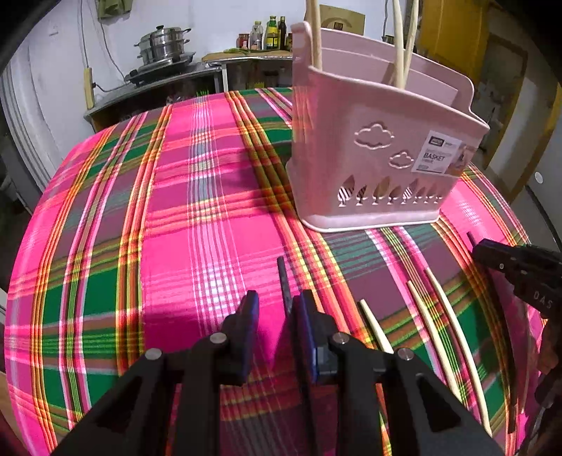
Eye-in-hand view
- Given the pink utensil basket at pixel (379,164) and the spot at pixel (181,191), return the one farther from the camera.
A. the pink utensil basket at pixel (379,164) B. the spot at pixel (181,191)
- B
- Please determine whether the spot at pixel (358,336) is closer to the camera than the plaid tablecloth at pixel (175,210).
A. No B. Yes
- B
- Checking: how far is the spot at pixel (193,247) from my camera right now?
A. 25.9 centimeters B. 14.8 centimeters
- B
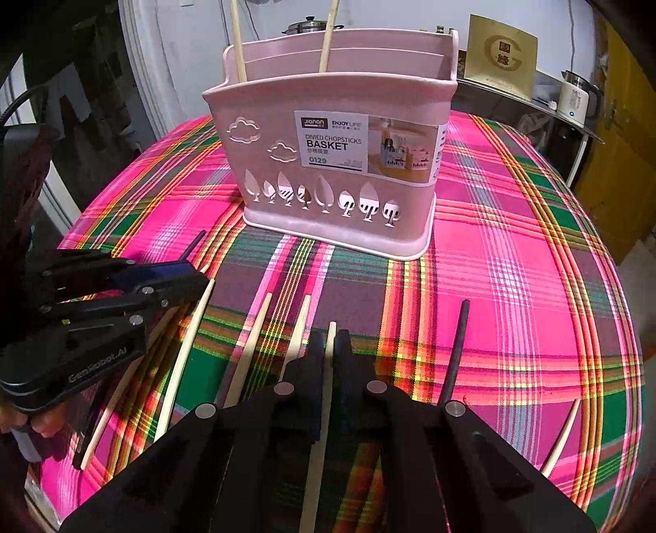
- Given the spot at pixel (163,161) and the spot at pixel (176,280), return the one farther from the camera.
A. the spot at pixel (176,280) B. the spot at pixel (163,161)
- B
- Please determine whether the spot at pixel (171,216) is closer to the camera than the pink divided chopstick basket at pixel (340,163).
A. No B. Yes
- A
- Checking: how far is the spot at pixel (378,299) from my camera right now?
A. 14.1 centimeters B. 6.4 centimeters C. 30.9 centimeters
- A
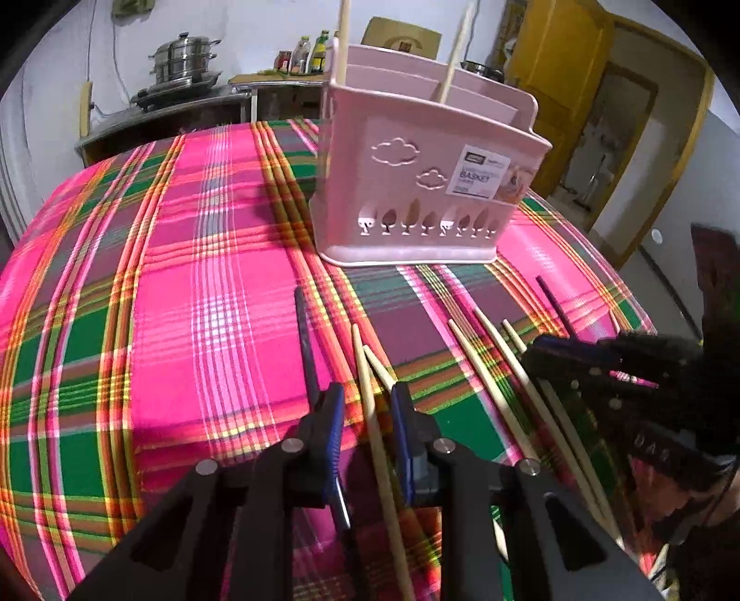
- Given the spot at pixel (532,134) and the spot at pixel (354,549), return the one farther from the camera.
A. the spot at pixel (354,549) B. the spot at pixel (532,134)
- B
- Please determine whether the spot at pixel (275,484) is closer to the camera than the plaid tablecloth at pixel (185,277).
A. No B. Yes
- B
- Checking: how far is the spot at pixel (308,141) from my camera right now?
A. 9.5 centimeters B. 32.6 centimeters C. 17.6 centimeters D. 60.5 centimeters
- B
